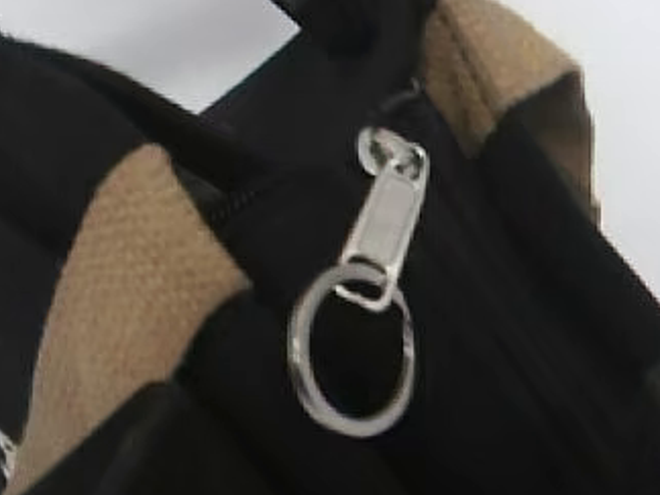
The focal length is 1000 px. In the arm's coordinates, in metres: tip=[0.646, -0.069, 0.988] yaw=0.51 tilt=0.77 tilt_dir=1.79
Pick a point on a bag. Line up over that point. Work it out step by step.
Bag: at (296, 371)
Where the gripper would land: (374, 478)
Gap right in the picture: about -0.013 m
Gap up in the picture: about 0.014 m
Picture right, in the arm's axes = (cos(yaw), sin(yaw)) = (cos(0.51), sin(0.51)) = (0.873, 0.488)
Picture up, in the arm's axes = (-sin(yaw), cos(yaw)) = (-0.488, 0.873)
Move = gap right * picture right + gap up * picture up = -0.013 * (0.873, 0.488) + 0.014 * (-0.488, 0.873) = (-0.018, 0.006) m
Goal = tip + move = (0.646, -0.069) + (-0.018, 0.006) = (0.628, -0.063) m
Distance to move = sqrt((-0.018)^2 + 0.006^2) = 0.019 m
Already lined up (within 0.02 m)? 0.019 < 0.02, so yes
